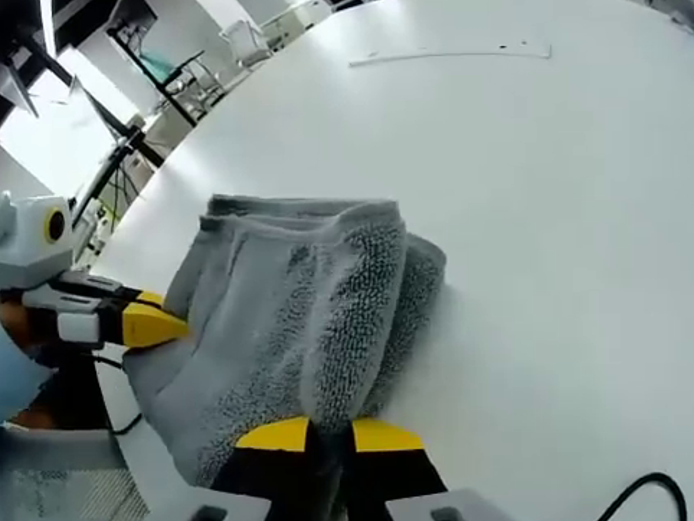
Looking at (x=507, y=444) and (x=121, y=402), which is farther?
(x=121, y=402)

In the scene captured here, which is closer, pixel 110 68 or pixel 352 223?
pixel 352 223

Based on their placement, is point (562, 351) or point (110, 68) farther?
point (110, 68)

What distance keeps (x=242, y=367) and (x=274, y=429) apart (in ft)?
0.17

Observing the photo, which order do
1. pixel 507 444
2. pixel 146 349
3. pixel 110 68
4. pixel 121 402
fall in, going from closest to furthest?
pixel 507 444 < pixel 146 349 < pixel 121 402 < pixel 110 68

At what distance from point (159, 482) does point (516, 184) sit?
0.34 metres

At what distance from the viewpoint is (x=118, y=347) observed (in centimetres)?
28.6

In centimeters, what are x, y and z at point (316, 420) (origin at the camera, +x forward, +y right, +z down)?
(10.3, -1.1, 6.0)

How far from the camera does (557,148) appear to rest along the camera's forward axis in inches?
6.42

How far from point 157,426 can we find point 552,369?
211 millimetres

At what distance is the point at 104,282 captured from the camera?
199mm

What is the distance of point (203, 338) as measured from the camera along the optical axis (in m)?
0.16

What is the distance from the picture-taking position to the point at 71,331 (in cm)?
13.3

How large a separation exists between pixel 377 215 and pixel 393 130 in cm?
15.6

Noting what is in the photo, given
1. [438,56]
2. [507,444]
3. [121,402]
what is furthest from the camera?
[438,56]

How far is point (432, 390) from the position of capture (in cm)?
12.6

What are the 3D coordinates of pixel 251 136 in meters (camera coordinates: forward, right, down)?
(0.401, -0.134, -0.184)

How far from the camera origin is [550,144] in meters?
0.17

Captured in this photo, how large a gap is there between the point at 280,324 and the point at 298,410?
0.140 feet

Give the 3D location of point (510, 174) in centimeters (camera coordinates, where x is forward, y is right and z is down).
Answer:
(17.0, 10.5, -5.6)

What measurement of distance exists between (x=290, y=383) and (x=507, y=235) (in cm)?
13.4

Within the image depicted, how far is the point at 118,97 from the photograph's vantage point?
9.579 feet

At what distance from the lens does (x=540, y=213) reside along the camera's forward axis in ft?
0.48
